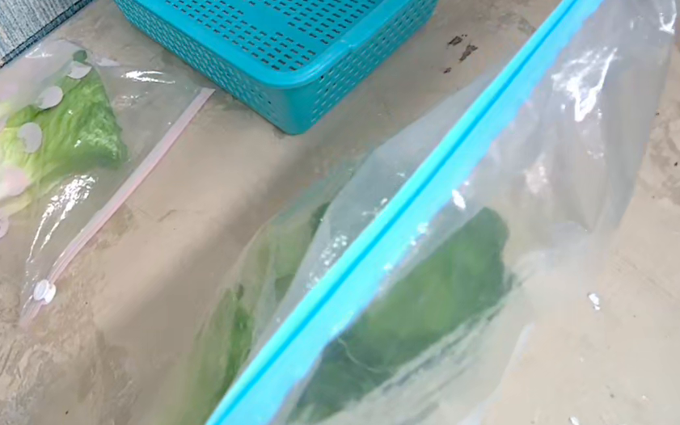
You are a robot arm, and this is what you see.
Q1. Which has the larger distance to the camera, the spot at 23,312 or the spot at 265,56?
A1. the spot at 265,56

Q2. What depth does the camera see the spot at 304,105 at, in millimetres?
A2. about 450 millimetres

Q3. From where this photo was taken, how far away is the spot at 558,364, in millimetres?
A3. about 394 millimetres

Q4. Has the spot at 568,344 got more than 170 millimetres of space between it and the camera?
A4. yes

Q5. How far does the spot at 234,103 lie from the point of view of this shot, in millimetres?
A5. about 515 millimetres

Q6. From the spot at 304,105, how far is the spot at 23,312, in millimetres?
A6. about 281 millimetres

